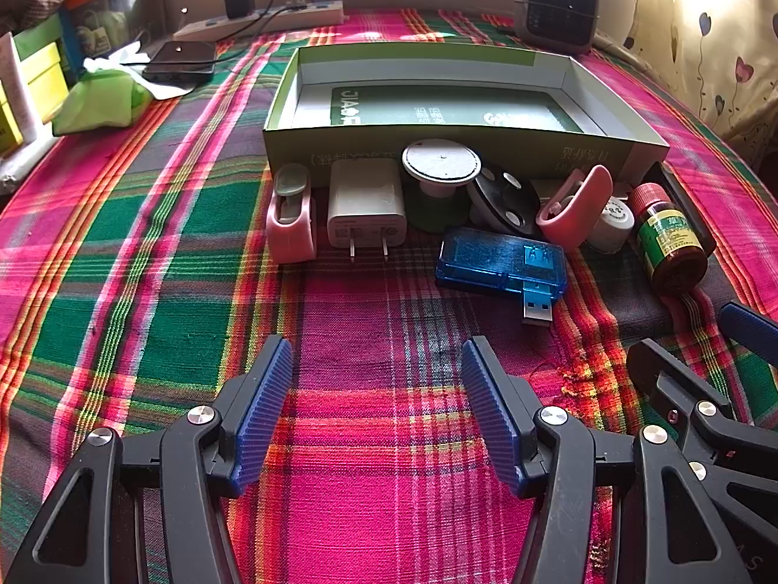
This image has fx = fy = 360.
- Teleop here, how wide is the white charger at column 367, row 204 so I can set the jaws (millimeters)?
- About 32 mm
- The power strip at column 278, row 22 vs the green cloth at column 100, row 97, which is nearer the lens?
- The green cloth
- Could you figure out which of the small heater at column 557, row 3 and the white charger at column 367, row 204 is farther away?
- The small heater
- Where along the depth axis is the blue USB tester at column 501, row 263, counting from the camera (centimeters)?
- About 13.7 cm
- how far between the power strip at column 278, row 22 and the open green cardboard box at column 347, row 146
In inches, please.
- About 15.5 in
